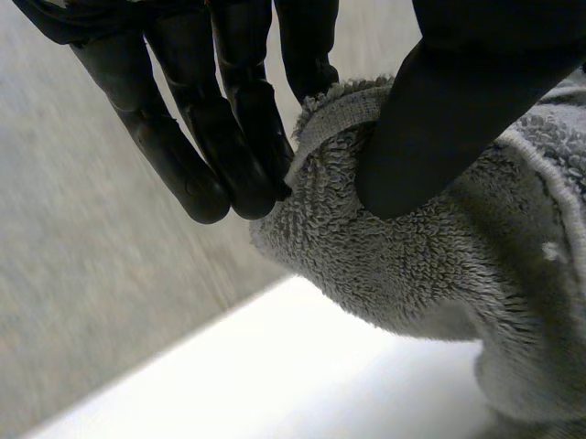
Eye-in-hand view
| shallower of point (x=456, y=352) and point (x=81, y=192) | point (x=456, y=352) |
| depth reading for point (x=376, y=65) | 73.3 centimetres |
| depth to point (x=48, y=315) | 54.2 centimetres |
| sensor-to-point (x=148, y=297) distance | 59.7 centimetres |
